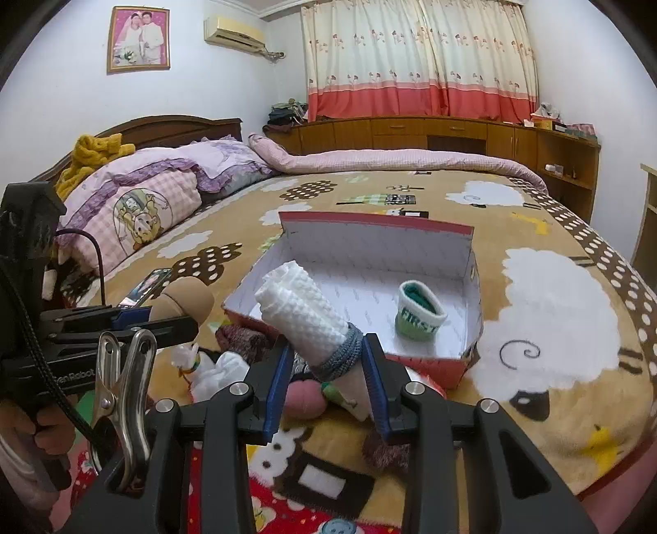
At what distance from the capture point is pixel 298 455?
0.18m

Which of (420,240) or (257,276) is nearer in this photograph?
(420,240)

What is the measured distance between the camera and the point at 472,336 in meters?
0.22

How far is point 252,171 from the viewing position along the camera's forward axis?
4.002 ft

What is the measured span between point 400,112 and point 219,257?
258.5 centimetres

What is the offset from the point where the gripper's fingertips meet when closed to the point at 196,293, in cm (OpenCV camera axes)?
(-9.8, -2.4, 3.8)

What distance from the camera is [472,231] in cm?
26.0

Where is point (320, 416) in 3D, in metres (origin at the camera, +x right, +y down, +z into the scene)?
(-0.008, 0.133, 0.214)

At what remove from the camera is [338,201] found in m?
0.76

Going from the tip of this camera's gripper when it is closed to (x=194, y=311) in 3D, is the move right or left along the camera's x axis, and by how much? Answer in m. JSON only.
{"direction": "left", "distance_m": 0.098}

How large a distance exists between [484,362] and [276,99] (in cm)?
331.5

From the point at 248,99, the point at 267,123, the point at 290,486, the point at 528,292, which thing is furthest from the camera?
the point at 267,123

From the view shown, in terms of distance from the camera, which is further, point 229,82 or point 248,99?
point 248,99

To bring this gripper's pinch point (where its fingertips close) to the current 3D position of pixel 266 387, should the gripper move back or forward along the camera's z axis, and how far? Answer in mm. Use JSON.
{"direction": "back", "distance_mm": 49}

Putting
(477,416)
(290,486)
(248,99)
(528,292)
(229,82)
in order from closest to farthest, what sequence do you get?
(477,416) < (290,486) < (528,292) < (229,82) < (248,99)

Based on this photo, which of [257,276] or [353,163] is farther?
[353,163]

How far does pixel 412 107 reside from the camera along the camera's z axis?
2132 millimetres

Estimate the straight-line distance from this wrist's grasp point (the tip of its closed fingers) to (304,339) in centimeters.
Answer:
2.4

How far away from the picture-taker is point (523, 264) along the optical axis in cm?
33.6

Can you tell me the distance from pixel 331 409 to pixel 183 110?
2201mm

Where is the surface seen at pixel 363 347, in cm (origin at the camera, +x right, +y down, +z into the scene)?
(1.6, 3.3, 11.2)

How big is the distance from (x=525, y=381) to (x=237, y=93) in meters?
2.83

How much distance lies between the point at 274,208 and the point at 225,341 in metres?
0.63

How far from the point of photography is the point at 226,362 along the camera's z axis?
21.8cm

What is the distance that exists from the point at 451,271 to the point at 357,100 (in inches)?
106.30

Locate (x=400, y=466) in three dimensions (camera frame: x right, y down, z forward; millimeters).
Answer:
(54, 144, 146)

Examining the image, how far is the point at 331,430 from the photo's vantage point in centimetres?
20.0
